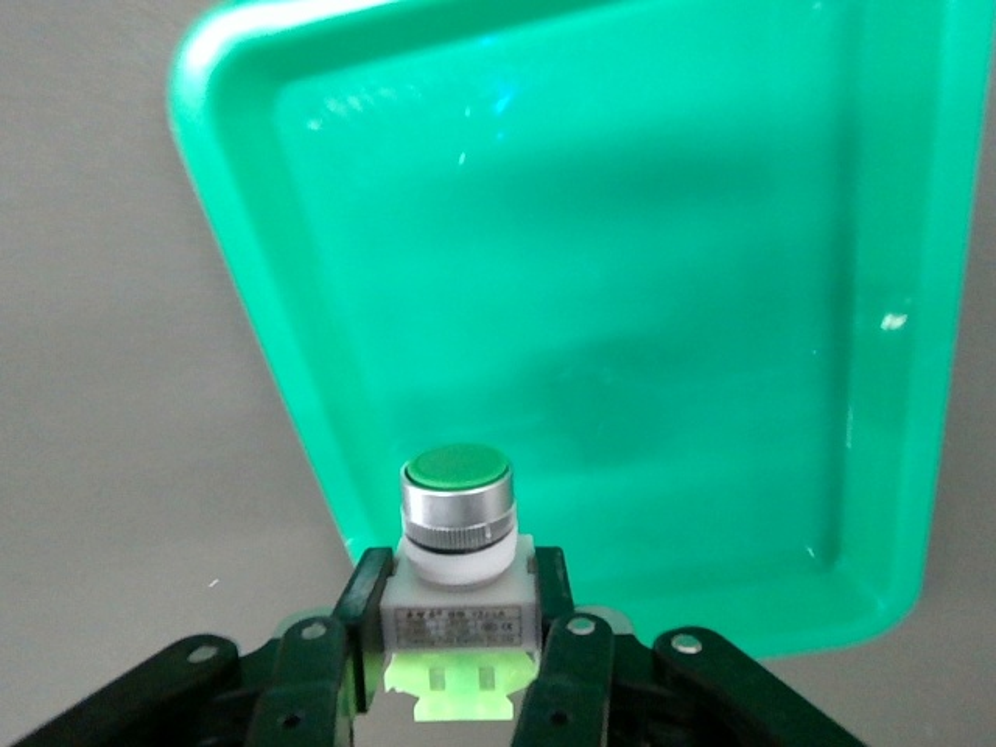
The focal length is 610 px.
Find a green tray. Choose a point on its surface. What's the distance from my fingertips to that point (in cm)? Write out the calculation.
Where the fingertips would meet: at (464, 608), depth ≈ 16.4 cm
Green tray: at (634, 245), depth ≈ 24.7 cm
Ahead = object depth - fingertip depth = 24.7 - 16.4 = 8.3 cm
Right of the fingertips ≈ 6.4 cm
Down from the fingertips ≈ -11.8 cm
Total distance = √(ahead² + right² + down²) = √(8.3² + 6.4² + (-11.8)²) = 15.8 cm
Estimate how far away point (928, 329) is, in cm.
23.0
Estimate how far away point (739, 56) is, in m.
0.216
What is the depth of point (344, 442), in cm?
26.4
